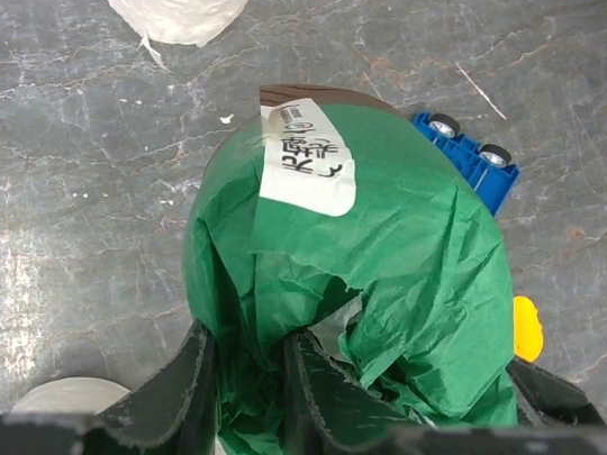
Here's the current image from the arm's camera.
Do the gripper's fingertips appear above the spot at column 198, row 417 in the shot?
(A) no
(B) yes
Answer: B
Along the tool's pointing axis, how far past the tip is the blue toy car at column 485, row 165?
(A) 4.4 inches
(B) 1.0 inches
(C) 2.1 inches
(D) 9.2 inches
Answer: D
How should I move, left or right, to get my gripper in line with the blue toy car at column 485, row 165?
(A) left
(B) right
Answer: B
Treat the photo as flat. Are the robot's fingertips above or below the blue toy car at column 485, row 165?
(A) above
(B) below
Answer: B
